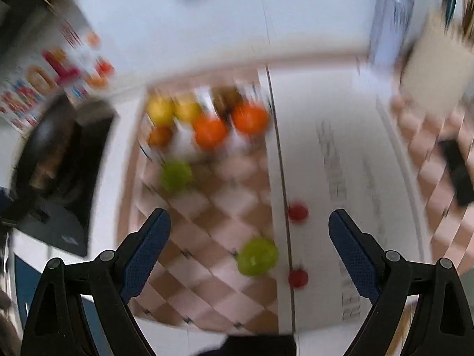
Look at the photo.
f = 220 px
breadth of the round bright orange @ <251, 119> = 6.2 centimetres
